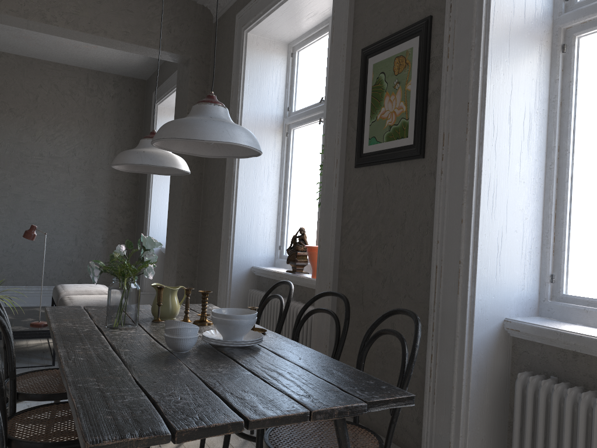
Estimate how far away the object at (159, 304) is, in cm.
245.5
